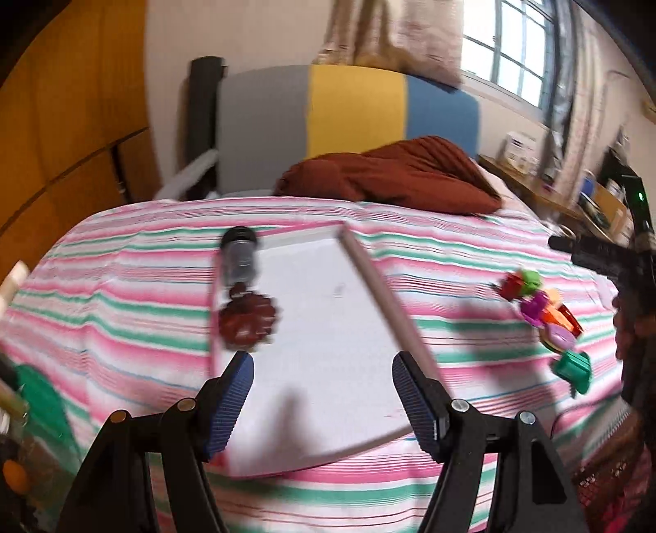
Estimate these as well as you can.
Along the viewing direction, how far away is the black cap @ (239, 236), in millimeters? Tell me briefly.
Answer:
Somewhere near 301 millimeters.
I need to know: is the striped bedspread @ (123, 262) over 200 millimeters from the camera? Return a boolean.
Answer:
true
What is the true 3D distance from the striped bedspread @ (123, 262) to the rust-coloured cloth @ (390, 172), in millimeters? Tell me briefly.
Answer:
The distance is about 563 millimeters.
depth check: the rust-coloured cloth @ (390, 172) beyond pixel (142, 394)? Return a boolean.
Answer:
true
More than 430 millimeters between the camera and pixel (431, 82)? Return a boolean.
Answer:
true
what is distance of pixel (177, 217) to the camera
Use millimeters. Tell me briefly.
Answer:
The depth is 442 millimeters.
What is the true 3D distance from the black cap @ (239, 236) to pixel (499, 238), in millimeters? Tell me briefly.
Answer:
Just about 512 millimeters.
